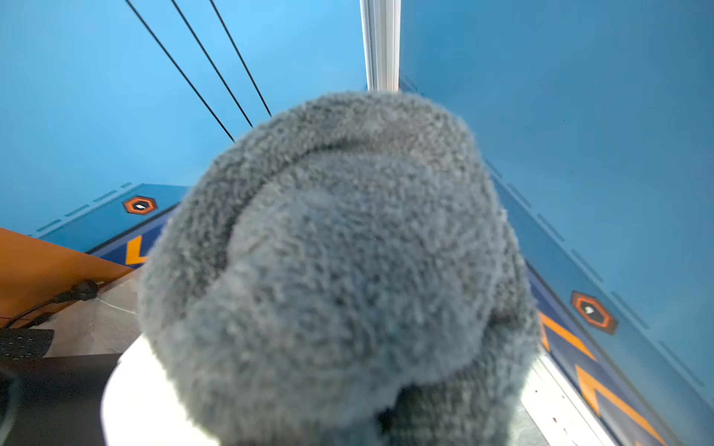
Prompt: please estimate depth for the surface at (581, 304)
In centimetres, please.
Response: about 27.5 cm

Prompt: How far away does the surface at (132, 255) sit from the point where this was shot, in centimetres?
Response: about 49.3 cm

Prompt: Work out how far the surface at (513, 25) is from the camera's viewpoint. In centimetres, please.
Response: about 20.5 cm

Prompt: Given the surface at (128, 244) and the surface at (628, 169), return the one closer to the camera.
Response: the surface at (628, 169)

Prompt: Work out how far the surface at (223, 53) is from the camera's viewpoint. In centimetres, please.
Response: about 32.0 cm

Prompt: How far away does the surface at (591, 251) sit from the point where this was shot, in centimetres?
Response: about 23.6 cm

